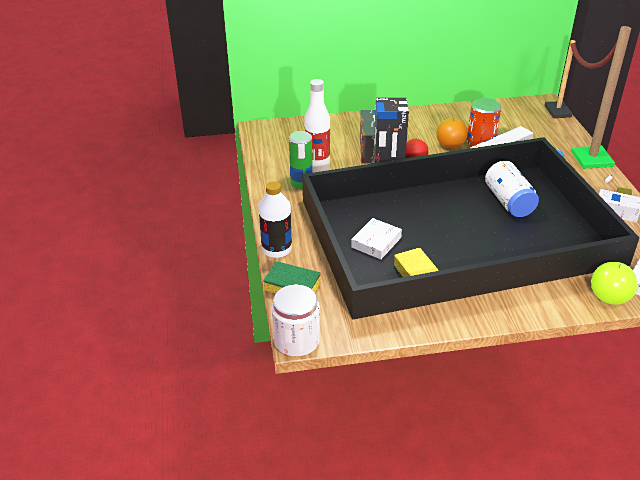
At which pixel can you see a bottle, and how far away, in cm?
(275, 222), 151.9 cm

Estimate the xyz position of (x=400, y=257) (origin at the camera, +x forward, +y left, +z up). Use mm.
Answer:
(1515, -163, -35)

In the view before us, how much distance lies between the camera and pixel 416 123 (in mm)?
2004

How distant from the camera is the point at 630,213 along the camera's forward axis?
165.1 centimetres

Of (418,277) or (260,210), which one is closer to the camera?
(418,277)

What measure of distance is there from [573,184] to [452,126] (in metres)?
0.336

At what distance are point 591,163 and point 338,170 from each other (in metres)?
0.631

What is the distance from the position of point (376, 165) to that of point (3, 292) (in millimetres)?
1717

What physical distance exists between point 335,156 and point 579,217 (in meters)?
0.602

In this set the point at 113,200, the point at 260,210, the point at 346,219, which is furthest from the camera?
the point at 113,200

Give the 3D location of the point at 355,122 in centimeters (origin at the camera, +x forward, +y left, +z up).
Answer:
(201.1, -9.5, 31.6)

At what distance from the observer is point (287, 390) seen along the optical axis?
7.874 ft

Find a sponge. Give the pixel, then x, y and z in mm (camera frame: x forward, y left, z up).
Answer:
(290,276), at (1488, 59, -73)

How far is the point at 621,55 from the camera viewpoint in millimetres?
1673

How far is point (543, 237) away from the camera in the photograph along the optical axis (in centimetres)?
161.7

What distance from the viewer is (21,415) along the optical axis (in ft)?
7.651

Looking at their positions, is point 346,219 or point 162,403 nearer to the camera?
point 346,219

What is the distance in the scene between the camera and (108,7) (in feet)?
16.042

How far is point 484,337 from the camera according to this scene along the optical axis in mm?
1397
